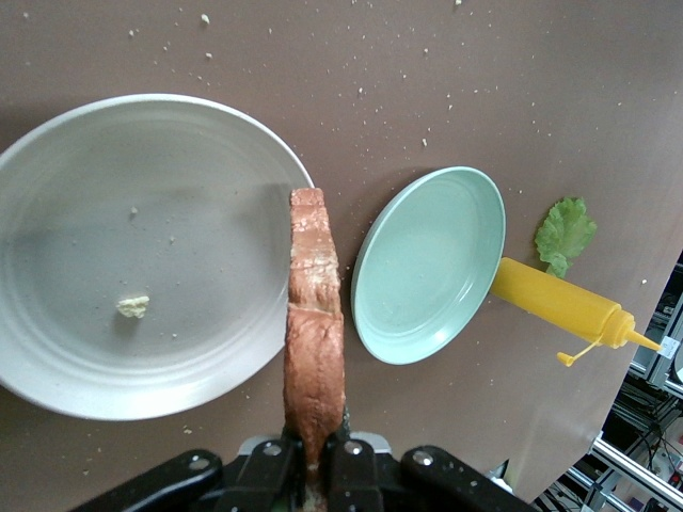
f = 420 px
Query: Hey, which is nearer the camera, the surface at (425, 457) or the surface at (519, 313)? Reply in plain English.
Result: Looking at the surface at (425, 457) and the surface at (519, 313), the camera sits closer to the surface at (425, 457).
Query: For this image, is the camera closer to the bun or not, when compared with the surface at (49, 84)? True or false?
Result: I don't see any bun in this image.
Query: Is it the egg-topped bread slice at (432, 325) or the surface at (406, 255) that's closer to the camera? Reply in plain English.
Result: I don't see an egg-topped bread slice.
